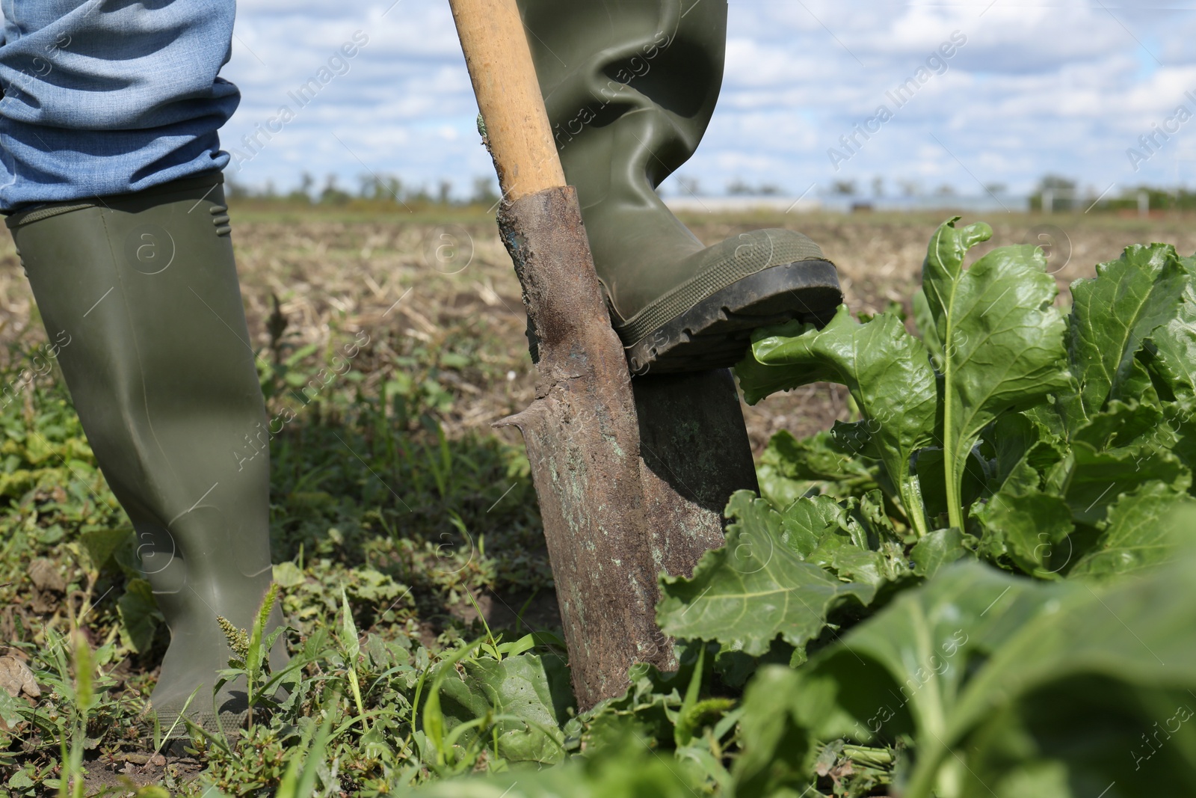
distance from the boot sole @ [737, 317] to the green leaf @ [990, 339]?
6.0 inches
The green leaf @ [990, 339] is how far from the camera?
29.7 inches
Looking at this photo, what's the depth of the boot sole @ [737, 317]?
30.9 inches
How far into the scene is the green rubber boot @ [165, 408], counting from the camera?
34.5 inches
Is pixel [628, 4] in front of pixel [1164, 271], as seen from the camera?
no
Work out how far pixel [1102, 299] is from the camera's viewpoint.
31.8 inches
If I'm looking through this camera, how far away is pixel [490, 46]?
32.6 inches
